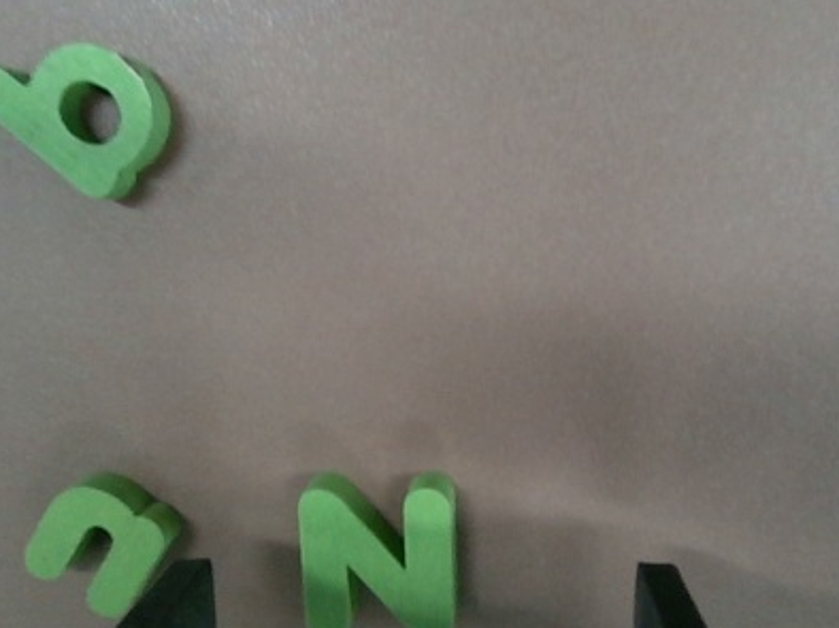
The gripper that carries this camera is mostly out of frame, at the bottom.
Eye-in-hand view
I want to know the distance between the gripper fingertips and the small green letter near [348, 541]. ~2.3cm
